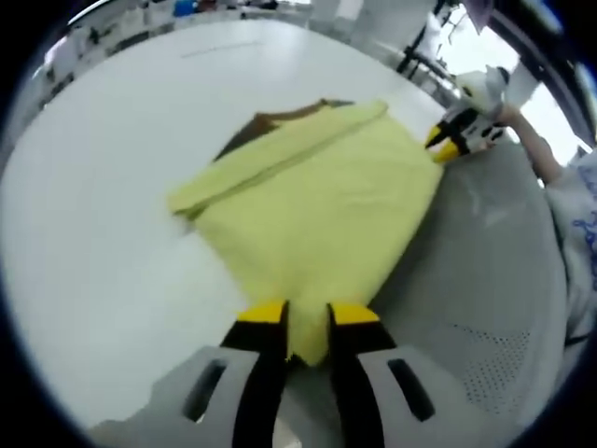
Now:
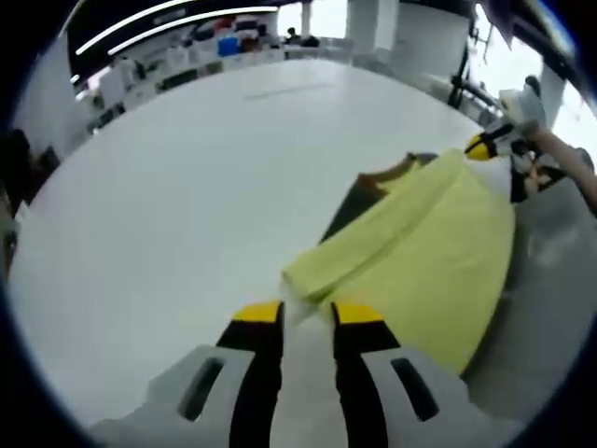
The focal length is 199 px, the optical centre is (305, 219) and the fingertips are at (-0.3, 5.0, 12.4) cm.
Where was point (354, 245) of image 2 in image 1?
[230, 169]
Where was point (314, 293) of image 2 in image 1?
[189, 210]
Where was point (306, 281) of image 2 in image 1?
[183, 199]
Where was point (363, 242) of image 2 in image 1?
[240, 167]
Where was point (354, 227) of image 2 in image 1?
[234, 154]
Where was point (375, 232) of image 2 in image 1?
[255, 160]
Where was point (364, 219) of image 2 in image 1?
[246, 148]
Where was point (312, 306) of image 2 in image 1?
[190, 224]
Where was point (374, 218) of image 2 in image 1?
[257, 149]
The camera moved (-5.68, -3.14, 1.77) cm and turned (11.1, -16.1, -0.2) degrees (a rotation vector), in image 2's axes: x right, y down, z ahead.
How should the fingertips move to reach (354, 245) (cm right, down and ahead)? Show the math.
Same point in image 1: (230, 169)
Lens distortion: too large to triangulate
Depth: about 16.0 cm
Right of the camera = (x - centre x) * depth / focal length = (354 - 305) * 16.0 / 199 = 3.9 cm
Down from the camera = (y - centre y) * depth / focal length = (245 - 219) * 16.0 / 199 = 2.1 cm
Offset = (right, down, depth) - fingertips = (3.9, 2.1, 16.0) - (-0.3, 5.0, 12.4) = (4.2, -2.9, 3.6) cm
Would closing now pinch that exact spot? no
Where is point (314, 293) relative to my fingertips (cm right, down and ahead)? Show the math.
Same point in image 1: (189, 210)
Lens distortion: too large to triangulate
Depth: about 13.6 cm
Right of the camera: about 0.7 cm
Down from the camera: about 5.3 cm
Offset = (right, down, depth) - fingertips = (0.7, 5.3, 13.6) - (-0.3, 5.0, 12.4) = (1.0, 0.3, 1.2) cm
Would closing now pinch that exact spot? maybe
